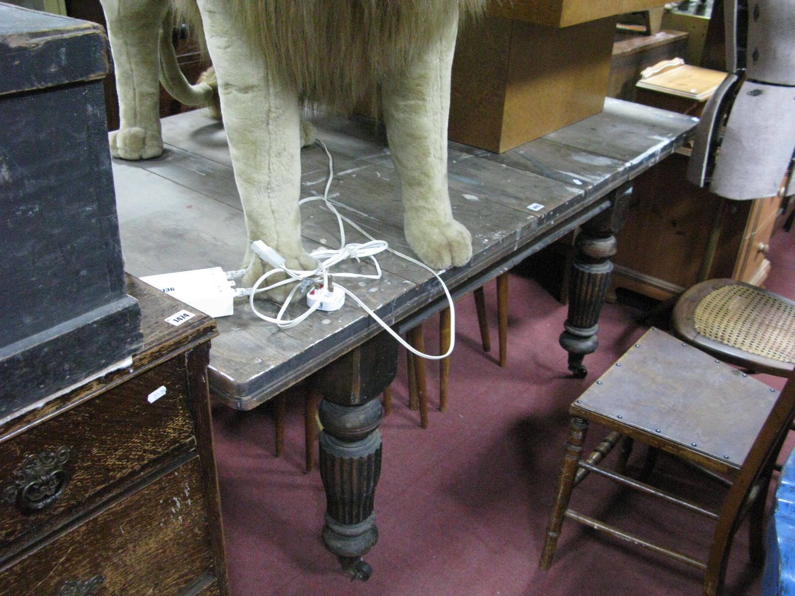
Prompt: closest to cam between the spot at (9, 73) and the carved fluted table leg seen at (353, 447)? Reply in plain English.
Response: the spot at (9, 73)

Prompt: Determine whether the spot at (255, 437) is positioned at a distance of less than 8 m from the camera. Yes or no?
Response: Yes.

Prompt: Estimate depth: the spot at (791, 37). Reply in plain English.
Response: I'd say 3.37 m.

